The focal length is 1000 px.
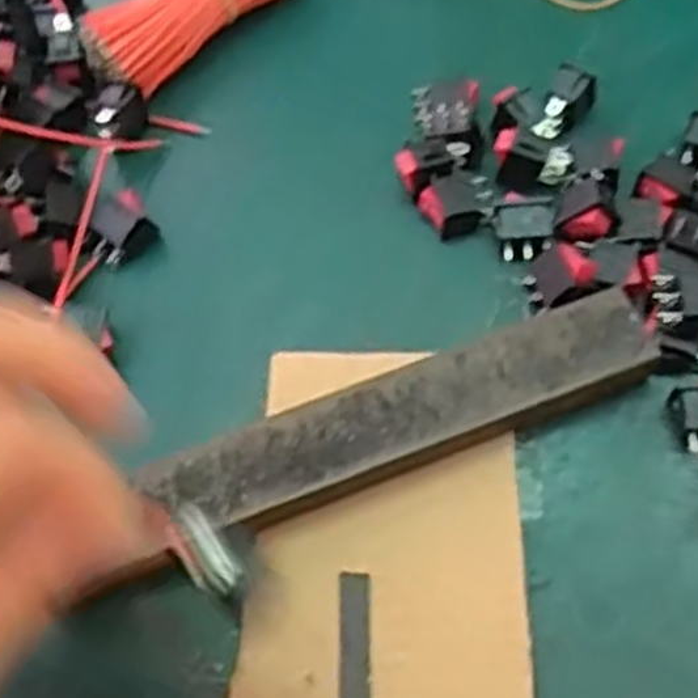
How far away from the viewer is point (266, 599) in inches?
12.15

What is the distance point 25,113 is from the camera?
378 mm

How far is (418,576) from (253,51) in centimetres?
23.3

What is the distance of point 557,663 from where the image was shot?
29.4 cm

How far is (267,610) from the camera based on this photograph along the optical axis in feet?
1.008

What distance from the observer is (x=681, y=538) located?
309 mm

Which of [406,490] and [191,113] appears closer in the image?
[406,490]

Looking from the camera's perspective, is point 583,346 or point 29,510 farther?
point 583,346

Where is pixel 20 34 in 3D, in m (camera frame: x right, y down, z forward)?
(-0.134, -0.128, 0.408)

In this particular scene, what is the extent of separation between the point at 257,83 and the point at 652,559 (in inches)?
9.57

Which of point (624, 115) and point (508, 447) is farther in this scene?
point (624, 115)

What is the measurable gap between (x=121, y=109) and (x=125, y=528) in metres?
0.196

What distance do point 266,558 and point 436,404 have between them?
70 millimetres

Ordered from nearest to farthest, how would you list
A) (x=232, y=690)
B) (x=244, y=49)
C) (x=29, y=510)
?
1. (x=29, y=510)
2. (x=232, y=690)
3. (x=244, y=49)

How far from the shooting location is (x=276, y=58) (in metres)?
0.420

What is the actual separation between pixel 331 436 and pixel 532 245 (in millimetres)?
102

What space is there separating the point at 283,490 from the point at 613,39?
24.2 cm

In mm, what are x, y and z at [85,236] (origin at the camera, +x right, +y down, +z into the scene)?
(-96, -41, 370)

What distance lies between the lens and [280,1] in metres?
0.428

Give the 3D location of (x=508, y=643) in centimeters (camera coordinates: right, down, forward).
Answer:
(4.7, 8.6, 29.8)

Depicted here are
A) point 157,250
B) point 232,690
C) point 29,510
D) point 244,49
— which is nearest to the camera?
point 29,510

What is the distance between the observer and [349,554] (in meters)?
0.312

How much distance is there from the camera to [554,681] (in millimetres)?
292
